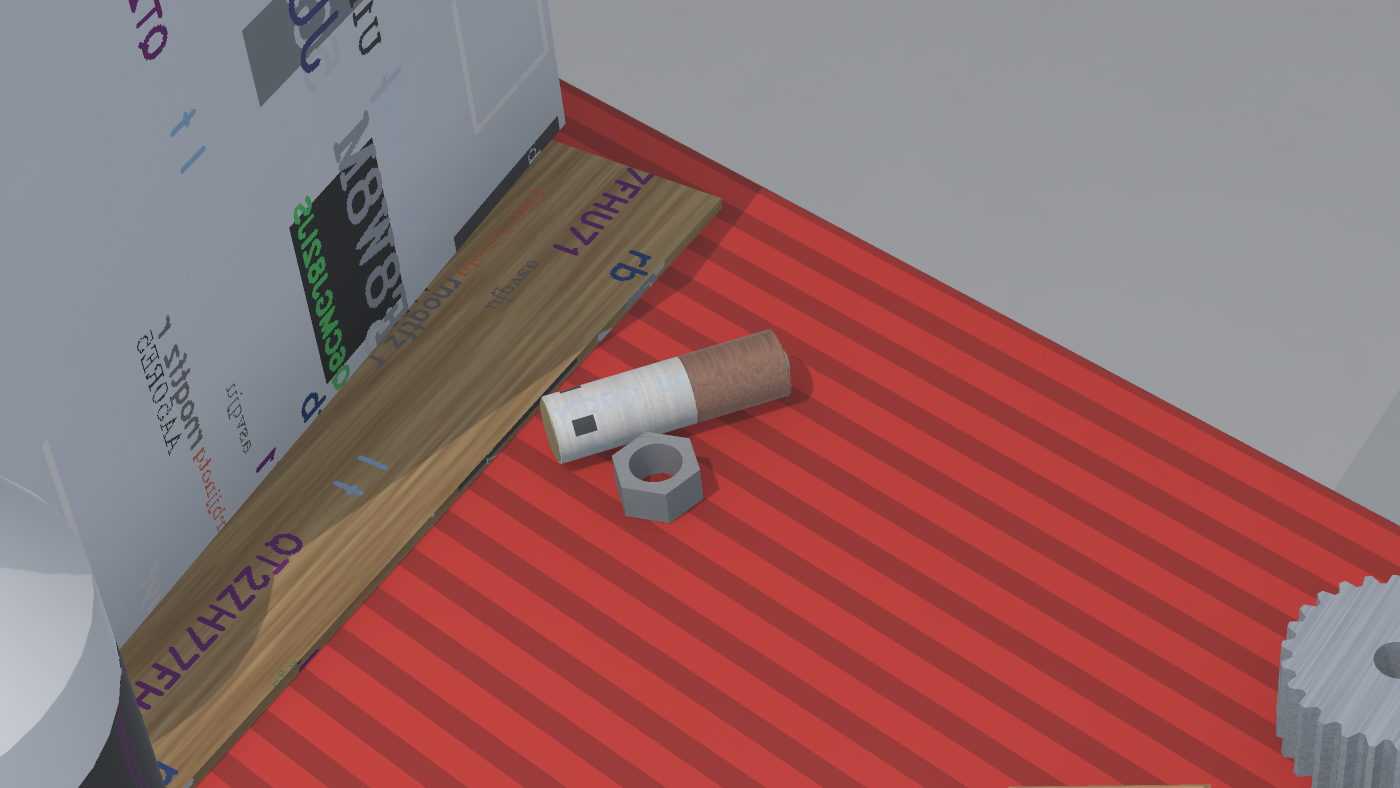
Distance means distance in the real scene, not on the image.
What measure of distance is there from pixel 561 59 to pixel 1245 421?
0.553 m

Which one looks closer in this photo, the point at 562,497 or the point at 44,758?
the point at 44,758

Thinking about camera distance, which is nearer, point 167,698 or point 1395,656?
point 1395,656

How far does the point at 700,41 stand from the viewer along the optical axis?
1951mm

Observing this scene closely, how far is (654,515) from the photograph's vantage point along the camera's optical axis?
58.2cm

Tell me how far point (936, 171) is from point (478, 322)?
122.9cm

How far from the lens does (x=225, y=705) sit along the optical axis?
1.819 ft

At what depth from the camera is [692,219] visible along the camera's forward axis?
645 mm

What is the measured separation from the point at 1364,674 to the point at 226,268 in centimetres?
22.6

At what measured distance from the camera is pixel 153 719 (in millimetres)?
553

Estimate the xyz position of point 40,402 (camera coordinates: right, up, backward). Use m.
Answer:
(-0.117, -0.002, -0.521)

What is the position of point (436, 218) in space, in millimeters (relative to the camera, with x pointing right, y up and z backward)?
(-57, 38, -630)

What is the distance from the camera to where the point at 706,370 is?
59.4 cm

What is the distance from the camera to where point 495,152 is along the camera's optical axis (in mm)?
646

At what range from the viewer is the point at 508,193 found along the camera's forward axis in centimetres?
65.7

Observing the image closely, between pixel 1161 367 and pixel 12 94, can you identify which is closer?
pixel 12 94

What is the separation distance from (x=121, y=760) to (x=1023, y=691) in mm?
189

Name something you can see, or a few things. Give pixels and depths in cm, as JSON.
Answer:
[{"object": "battery", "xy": [665, 395], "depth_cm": 59.1}]
